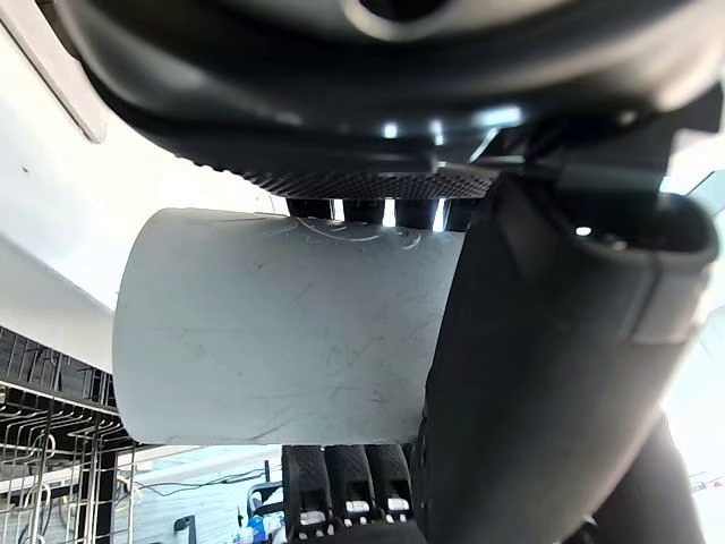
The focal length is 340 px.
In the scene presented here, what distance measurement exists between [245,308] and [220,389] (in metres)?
0.02

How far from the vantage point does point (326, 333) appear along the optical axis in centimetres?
8.0

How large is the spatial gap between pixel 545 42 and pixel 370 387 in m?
0.07

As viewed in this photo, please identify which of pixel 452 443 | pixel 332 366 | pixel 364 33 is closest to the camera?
pixel 364 33

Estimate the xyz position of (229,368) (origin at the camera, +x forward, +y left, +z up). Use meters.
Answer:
(0.080, 0.036, -0.019)

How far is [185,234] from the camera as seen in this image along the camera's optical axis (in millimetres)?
82

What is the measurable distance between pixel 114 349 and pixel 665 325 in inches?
4.08

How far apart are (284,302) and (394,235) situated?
3.3cm

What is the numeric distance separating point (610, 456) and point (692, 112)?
1.82 inches

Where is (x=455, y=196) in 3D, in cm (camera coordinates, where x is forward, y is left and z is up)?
(7.4, -1.7, 2.0)

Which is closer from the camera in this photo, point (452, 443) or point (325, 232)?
point (452, 443)

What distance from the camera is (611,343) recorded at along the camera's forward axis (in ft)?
0.13

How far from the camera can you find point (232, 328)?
7.8 centimetres

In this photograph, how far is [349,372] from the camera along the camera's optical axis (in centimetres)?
8.1

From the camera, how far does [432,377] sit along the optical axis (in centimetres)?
7.1

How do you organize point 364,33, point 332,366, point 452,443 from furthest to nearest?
point 332,366, point 452,443, point 364,33

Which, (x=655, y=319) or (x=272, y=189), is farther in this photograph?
(x=272, y=189)

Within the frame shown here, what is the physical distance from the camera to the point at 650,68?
39 mm

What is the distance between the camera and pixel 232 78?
1.69 inches

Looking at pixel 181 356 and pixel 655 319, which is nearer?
pixel 655 319

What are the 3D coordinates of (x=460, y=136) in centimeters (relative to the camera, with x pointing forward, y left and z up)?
(4.8, -1.1, 2.2)

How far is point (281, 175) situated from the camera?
0.217 ft

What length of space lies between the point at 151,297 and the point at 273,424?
0.139 feet
